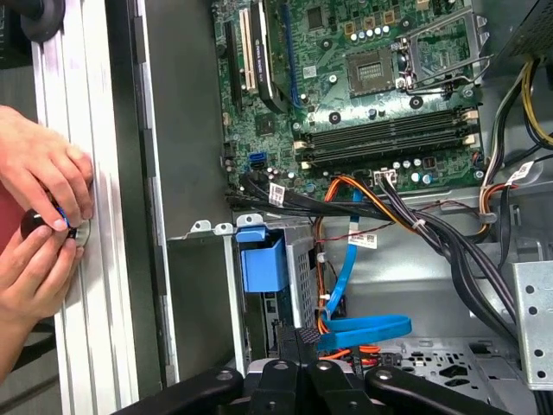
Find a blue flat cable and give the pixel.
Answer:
[362, 328]

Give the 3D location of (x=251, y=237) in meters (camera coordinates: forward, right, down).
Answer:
(0.208, -0.014, 0.016)

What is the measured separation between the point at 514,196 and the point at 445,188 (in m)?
0.080

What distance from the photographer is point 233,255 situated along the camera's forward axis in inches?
8.66

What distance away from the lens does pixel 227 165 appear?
1.188 ft

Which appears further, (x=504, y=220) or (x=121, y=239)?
(x=121, y=239)

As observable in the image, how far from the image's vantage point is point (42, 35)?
0.473 metres

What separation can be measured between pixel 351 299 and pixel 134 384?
29.7 cm

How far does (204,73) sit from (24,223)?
29.0cm

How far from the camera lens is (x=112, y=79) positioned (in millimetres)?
224

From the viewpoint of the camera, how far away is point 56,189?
1.329 feet

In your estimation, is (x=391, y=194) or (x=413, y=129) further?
(x=413, y=129)

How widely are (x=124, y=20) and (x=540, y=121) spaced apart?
337 mm

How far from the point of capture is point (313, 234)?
28.8cm

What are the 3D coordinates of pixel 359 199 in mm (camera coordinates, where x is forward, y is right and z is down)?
(292, 73, -10)

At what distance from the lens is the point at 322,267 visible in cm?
28.4

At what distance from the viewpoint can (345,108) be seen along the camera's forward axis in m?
0.335

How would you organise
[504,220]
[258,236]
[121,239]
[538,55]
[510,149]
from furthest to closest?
[121,239] → [510,149] → [538,55] → [504,220] → [258,236]
